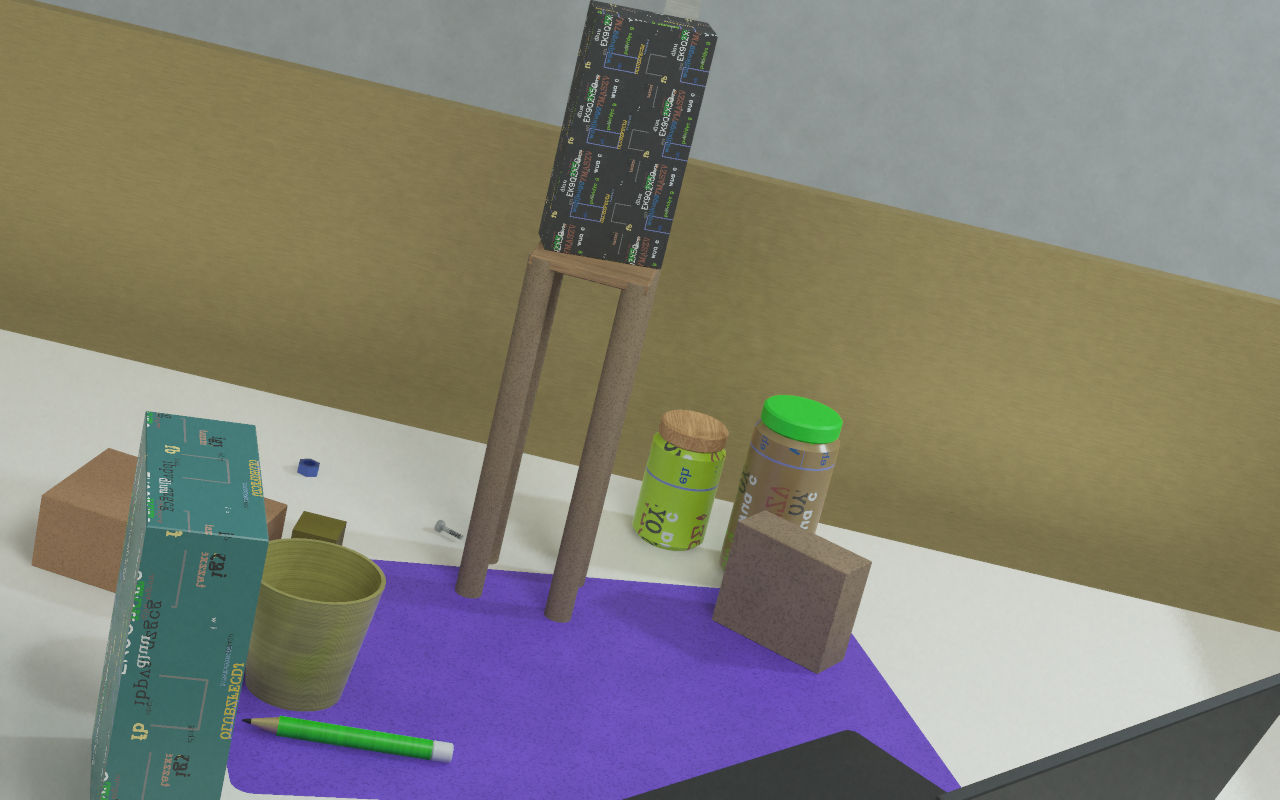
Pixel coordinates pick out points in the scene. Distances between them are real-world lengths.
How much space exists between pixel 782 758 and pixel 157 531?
52.8cm

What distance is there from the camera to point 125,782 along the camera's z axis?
1.235 meters

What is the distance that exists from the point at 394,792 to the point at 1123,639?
730mm

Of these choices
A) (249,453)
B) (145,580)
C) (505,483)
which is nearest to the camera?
(145,580)

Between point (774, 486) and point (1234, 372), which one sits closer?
point (774, 486)

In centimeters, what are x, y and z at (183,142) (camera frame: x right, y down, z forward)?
(-39.6, -22.4, 198.1)

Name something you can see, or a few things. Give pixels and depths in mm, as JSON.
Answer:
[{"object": "cup", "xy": [307, 632], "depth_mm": 1444}]

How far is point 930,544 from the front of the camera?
206.8cm

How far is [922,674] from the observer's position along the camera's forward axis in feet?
5.705

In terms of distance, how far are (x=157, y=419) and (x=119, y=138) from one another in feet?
2.424

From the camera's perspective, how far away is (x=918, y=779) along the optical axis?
5.107 feet

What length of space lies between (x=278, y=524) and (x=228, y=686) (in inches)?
15.90

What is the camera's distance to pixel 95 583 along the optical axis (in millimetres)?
1567

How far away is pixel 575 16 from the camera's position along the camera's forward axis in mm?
4387

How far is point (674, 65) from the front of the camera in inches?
61.85

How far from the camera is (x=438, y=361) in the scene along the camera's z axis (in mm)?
2036

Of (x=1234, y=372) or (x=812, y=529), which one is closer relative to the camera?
(x=812, y=529)

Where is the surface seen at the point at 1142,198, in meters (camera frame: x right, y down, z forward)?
(0.900, -0.361, 4.086)
